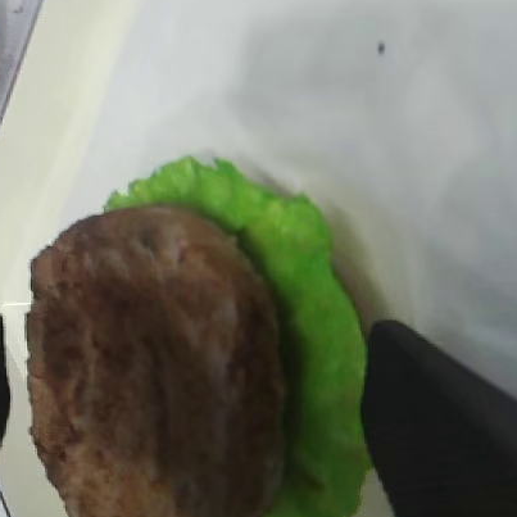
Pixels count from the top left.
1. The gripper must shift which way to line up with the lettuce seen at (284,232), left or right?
right
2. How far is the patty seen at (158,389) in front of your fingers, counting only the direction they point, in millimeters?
around 21 mm
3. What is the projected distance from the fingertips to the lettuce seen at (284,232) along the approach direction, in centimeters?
around 3.2 cm
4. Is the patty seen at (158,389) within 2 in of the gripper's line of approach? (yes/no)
yes
